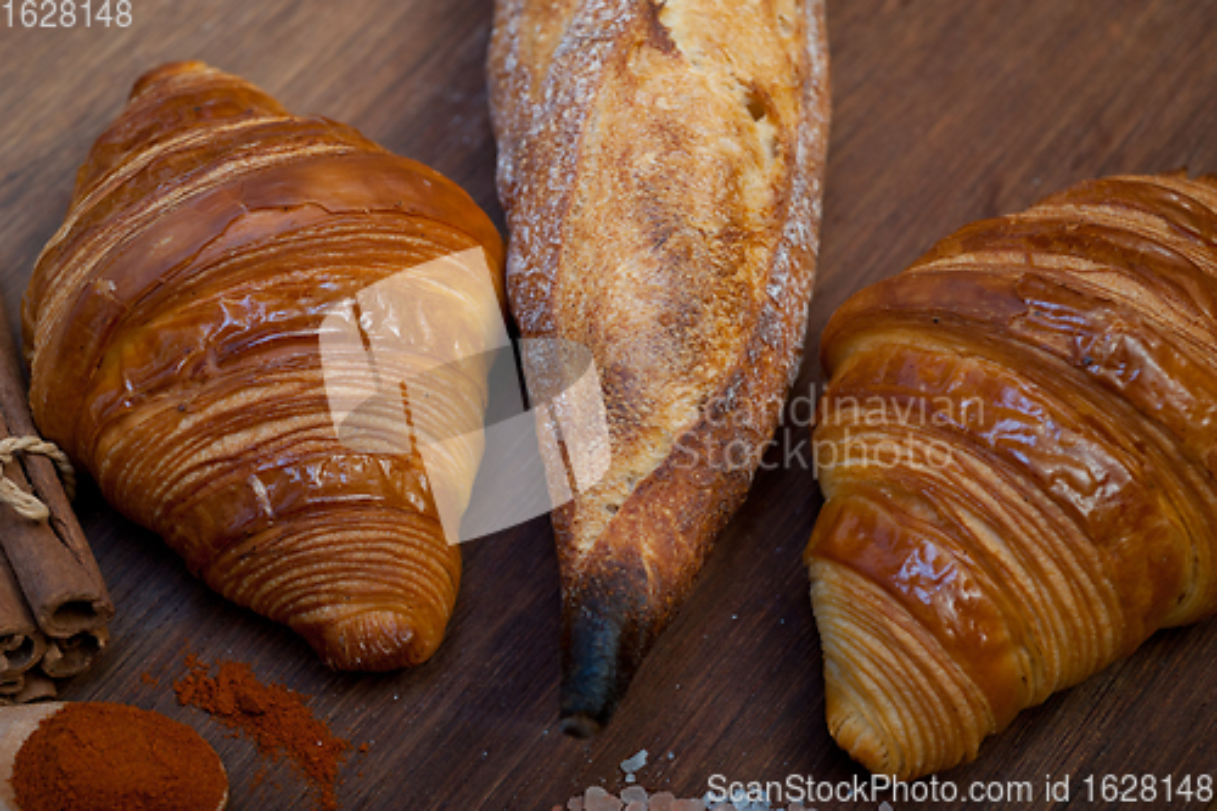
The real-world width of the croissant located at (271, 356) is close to 0.104 m.
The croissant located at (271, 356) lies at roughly 0.333 m from the camera.
